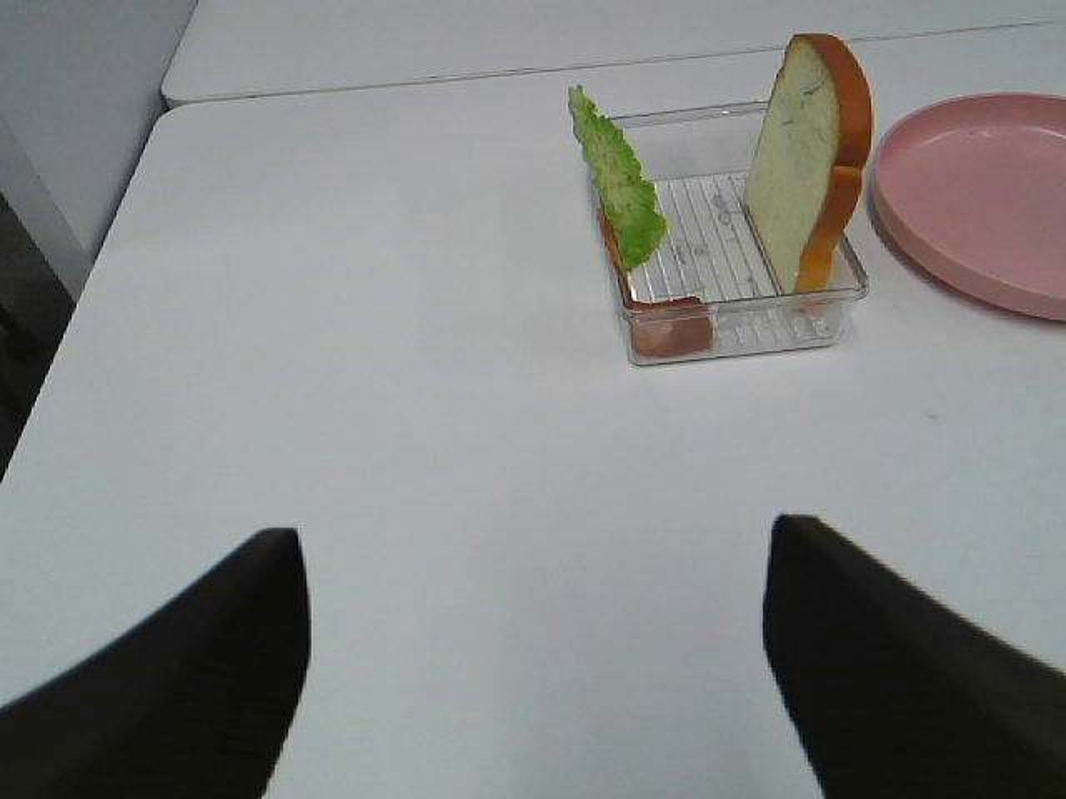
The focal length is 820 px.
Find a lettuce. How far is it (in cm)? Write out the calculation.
Position in the image: (627, 195)
Edge pixels: (593, 181), (639, 164)
Apparent size = √((639 - 593)² + (181 - 164)²) = 49 px
Physical size ≈ 2.9 cm
Depth = focal length × physical size / apparent size = 820 × 2.9 / 49 = 48.5 cm
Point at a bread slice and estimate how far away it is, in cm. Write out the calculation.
Position in the image: (805, 182)
Edge pixels: (779, 282), (841, 41)
Apparent size = √((841 - 779)² + (282 - 41)²) = 249 px
Physical size ≈ 13.7 cm
Depth = focal length × physical size / apparent size = 820 × 13.7 / 249 = 45.1 cm
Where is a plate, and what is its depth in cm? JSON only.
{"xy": [968, 170], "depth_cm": 56.7}
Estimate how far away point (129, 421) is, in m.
0.467
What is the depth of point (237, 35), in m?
0.767
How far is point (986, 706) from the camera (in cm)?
7.1
